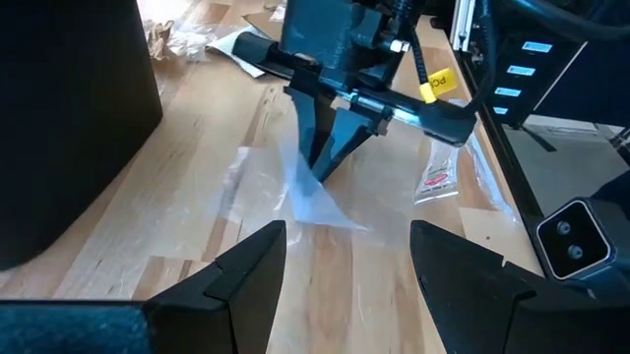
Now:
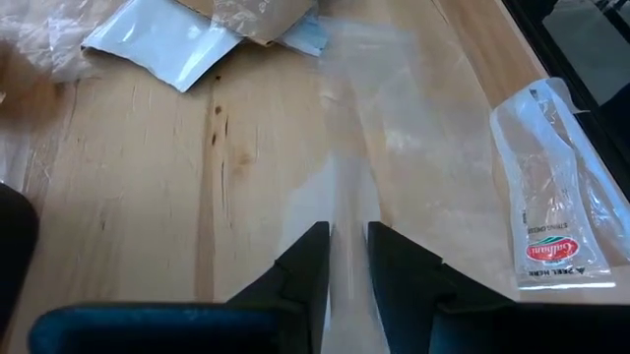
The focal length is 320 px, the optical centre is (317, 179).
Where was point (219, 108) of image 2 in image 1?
[272, 90]
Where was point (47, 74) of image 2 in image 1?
[183, 55]
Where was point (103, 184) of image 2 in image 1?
[200, 107]
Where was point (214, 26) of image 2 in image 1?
hidden
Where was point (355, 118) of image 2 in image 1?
hidden
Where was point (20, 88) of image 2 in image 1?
[168, 59]
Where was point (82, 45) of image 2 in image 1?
[206, 45]
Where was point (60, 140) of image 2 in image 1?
[182, 84]
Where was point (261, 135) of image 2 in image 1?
[291, 105]
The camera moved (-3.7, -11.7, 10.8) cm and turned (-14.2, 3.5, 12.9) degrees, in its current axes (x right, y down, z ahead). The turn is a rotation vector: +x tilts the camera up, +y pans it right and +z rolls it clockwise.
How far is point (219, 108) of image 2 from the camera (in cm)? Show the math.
In image 1: (272, 90)
Lens distortion: small
With the camera's turn undone = (272, 90) rotated by (14.2, -3.5, -12.9) degrees = (215, 12)
Disparity in y = 12 - 108 = -96 px
Pixels from centre = 12 - 179 = -167 px
Depth = (focal length * move down - pixels from centre * move ahead) / disparity = (320 * (-11.7) - (-167) * 10.8) / (-96) = (-3744 - (-1803.6)) / (-96) = -1940.4 / (-96) = 20.2 cm
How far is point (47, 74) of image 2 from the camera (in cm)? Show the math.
In image 1: (183, 55)
Lens distortion: small
With the camera's turn undone = (183, 55) rotated by (14.2, -3.5, -12.9) degrees = (101, -10)
Disparity in y = -10 - 74 = -84 px
Pixels from centre = -10 - 179 = -189 px
Depth = (focal length * move down - pixels from centre * move ahead) / disparity = (320 * (-11.7) - (-189) * 10.8) / (-84) = (-3744 - (-2041.2)) / (-84) = -1702.8 / (-84) = 20.3 cm
